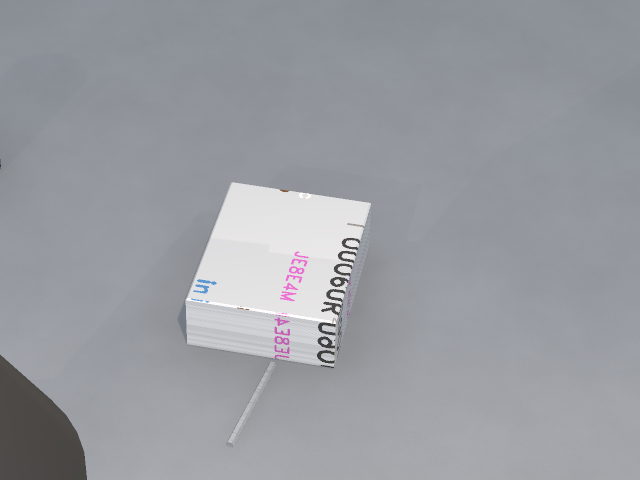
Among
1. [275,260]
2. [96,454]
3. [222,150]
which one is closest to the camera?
[96,454]

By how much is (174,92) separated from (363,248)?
0.571ft

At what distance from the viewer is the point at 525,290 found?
906 mm

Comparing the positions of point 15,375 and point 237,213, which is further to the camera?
point 237,213

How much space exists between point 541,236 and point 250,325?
16.8cm

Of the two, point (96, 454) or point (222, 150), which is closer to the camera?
point (96, 454)

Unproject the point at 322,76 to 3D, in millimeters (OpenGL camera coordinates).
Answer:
(1, 90, -1034)

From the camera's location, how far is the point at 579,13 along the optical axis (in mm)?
1085

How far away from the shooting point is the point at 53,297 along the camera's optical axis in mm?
895

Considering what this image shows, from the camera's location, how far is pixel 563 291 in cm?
90.6

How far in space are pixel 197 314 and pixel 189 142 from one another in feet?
0.51

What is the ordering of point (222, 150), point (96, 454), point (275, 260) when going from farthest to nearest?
point (222, 150) → point (275, 260) → point (96, 454)

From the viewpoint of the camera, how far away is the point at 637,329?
88.7 cm

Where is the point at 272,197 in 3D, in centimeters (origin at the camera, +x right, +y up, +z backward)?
(-2.3, 2.1, -90.8)

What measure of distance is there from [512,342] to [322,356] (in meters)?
0.09

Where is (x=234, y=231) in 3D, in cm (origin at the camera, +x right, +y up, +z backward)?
(-4.0, 0.4, -88.9)

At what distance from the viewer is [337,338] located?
858 mm

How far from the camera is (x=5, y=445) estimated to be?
473mm

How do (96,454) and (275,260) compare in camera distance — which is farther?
(275,260)

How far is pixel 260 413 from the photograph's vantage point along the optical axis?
841 mm

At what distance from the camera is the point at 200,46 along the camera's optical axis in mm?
1052

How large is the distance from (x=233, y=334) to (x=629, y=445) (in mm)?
185

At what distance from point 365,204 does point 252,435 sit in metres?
0.14
